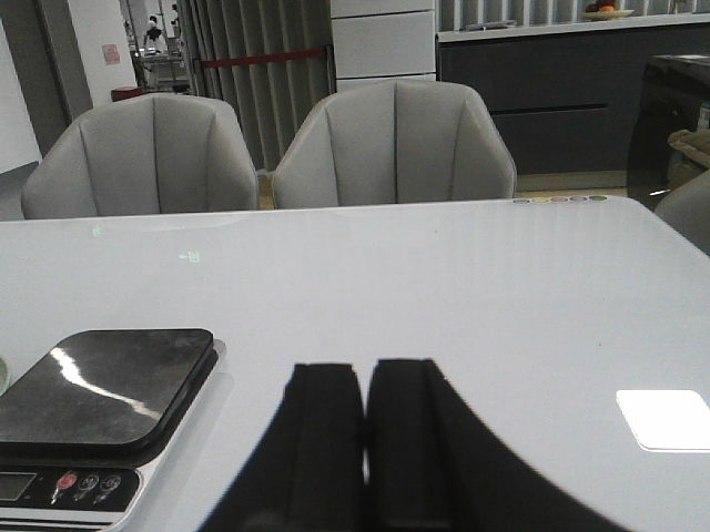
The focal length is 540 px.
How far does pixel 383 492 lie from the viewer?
85mm

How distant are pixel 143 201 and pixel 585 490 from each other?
110.3 cm

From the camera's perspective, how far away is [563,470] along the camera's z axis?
34.9 centimetres

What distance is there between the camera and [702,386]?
414 mm

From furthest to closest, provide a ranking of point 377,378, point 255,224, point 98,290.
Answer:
point 255,224 → point 98,290 → point 377,378

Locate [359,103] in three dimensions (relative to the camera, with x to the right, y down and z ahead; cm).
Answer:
(1.8, -31.6, 115.6)

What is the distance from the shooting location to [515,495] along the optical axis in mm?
75

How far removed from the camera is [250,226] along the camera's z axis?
2.767 feet

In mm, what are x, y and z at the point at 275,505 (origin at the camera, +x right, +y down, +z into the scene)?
(-11, 35, 77)

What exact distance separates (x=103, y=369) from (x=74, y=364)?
0.101 ft

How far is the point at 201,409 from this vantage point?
0.432 meters

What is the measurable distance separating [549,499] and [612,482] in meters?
0.314

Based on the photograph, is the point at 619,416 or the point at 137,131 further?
the point at 137,131

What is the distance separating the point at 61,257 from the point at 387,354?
21.29 inches

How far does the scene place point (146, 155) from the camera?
1215mm

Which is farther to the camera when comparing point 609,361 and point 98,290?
point 98,290

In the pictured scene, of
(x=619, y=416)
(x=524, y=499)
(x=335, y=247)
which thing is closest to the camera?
(x=524, y=499)

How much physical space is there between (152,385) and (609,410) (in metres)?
0.332

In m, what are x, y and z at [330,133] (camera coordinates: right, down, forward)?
(-0.045, -0.252, 1.148)

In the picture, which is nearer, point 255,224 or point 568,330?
point 568,330

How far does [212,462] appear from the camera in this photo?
375 mm

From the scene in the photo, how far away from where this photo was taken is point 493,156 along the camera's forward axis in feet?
3.329

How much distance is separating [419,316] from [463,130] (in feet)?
2.085
